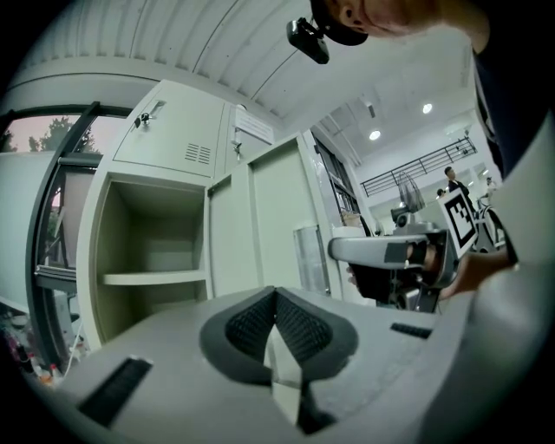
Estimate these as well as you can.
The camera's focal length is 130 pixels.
Question: Out of pixel (240, 216) and pixel (345, 181), which one is the farther away? Tell me briefly.
Answer: That's pixel (345, 181).

Question: Camera distance of pixel (233, 137)? Tell me briefly.
Answer: The camera is 41 centimeters from pixel (233, 137).

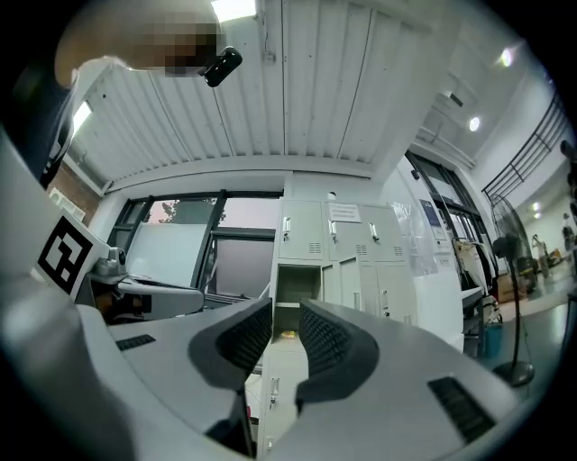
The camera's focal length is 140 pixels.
Question: Camera distance of pixel (282, 164)? Tell me briefly.
Answer: The camera is 166 centimeters from pixel (282, 164).

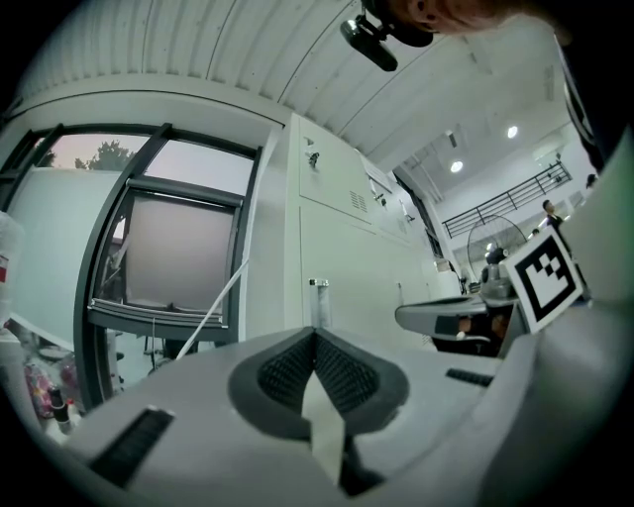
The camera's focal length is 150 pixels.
Question: Camera distance of pixel (354, 327)? Tell me briefly.
Answer: The camera is 27 centimeters from pixel (354, 327).

